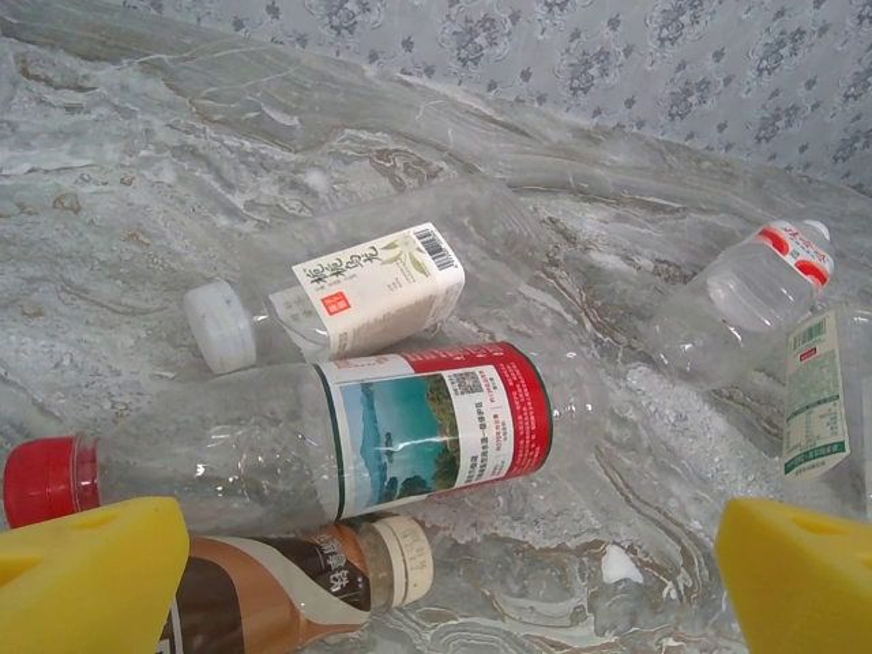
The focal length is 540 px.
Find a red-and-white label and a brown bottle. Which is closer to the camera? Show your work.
Red-and-white label: pixel (800, 252), depth: about 36.3 cm
Brown bottle: pixel (265, 596), depth: about 16.4 cm
Depths: 16.4 < 36.3
Closer: brown bottle
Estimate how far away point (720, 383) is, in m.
0.350
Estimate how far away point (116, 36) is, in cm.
38.5
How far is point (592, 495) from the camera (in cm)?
27.3
